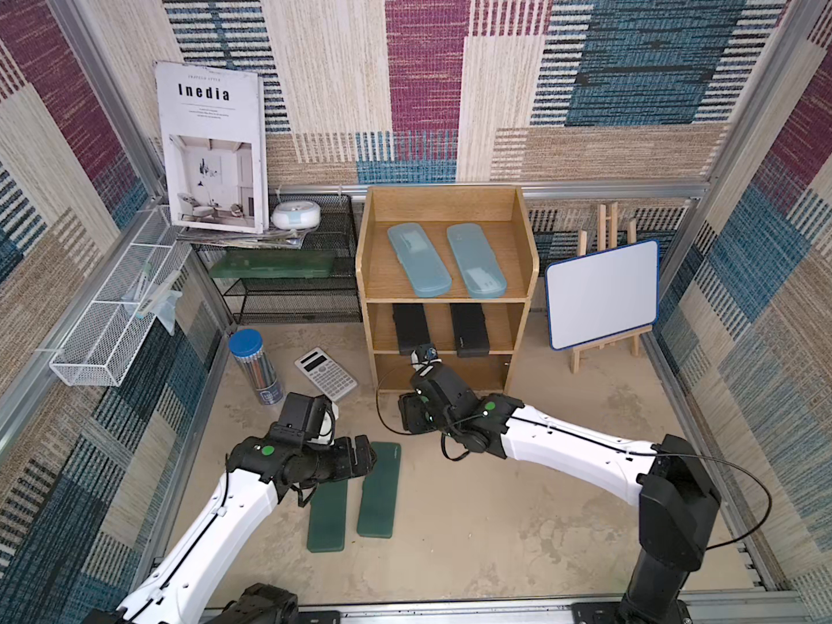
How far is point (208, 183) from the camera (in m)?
0.816
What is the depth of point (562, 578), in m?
0.814
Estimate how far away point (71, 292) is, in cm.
72.1
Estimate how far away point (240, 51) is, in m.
0.760
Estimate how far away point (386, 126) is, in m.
0.862
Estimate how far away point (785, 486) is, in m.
0.803
